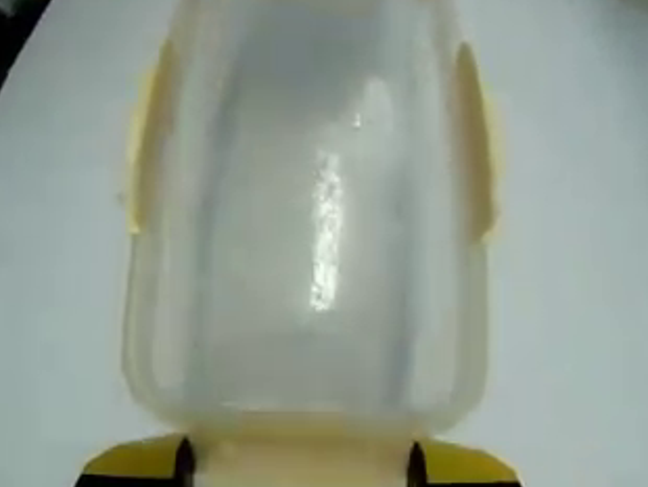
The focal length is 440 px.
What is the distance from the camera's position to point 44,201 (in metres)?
0.223

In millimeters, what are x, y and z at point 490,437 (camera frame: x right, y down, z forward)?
(88, 100, 204)

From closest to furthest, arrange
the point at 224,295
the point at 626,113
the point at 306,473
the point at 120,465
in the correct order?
the point at 120,465, the point at 306,473, the point at 224,295, the point at 626,113

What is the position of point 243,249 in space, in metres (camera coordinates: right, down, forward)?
(-0.034, 0.003, 0.186)

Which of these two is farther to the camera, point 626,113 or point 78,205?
point 626,113

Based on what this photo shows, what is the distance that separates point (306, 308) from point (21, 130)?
0.733 ft

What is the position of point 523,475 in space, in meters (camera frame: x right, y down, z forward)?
(0.110, 0.124, 0.199)

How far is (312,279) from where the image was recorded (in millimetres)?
183

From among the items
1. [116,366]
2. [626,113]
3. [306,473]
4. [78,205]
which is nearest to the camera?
[306,473]

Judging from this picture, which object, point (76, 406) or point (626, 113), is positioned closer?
point (76, 406)

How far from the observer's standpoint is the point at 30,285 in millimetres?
209

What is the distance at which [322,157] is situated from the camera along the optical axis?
0.199 m

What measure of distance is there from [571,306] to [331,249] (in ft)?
0.493

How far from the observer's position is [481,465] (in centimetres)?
8.8

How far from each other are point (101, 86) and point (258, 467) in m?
0.248

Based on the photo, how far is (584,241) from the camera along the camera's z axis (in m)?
0.240

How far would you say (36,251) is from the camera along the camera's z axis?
214 mm

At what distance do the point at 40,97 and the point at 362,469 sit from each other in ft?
0.954

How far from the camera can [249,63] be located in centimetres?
20.4

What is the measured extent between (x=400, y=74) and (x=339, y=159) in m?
0.056

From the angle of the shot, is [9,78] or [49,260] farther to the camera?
[9,78]

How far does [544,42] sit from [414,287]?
0.241 meters

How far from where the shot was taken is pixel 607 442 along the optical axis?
205 mm
